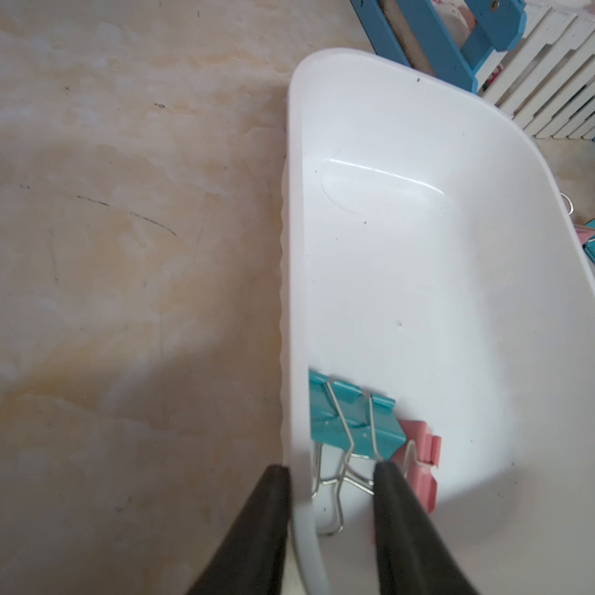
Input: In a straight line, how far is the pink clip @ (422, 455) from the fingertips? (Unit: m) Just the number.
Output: 0.078
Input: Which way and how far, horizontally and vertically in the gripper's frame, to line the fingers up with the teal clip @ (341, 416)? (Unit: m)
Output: 0.007 to the right and 0.025 down
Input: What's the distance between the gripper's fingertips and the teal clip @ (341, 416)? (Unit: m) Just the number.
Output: 0.054
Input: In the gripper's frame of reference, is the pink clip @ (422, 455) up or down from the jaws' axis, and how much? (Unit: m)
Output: 0.045 down
